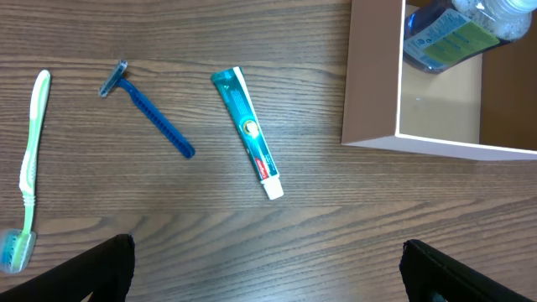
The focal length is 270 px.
[INFO] sideways alignment to the pale green toothbrush (cm): 23.1 left
[INFO] sideways alignment to the toothpaste tube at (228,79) (cm): 4.3 left
[INFO] sideways alignment to the box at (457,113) (cm): 23.5 right
[INFO] sideways alignment to the blue razor (cm): 15.1 left
